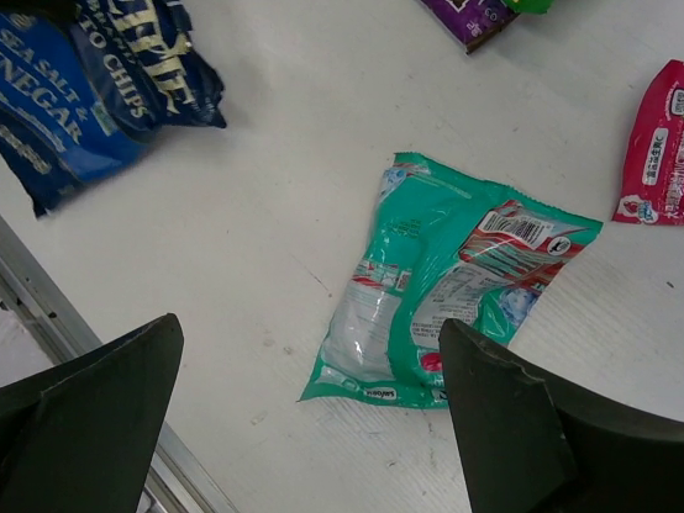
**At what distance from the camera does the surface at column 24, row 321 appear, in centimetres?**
The depth is 38.8 centimetres.

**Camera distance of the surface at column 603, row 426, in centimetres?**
6.9 centimetres from the camera.

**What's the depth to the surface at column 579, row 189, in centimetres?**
I'd say 29.5 centimetres.

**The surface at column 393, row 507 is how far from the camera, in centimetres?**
30.2 centimetres from the camera.

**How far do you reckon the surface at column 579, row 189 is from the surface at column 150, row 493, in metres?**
Around 0.361 metres.

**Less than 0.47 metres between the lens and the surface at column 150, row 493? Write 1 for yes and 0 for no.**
1

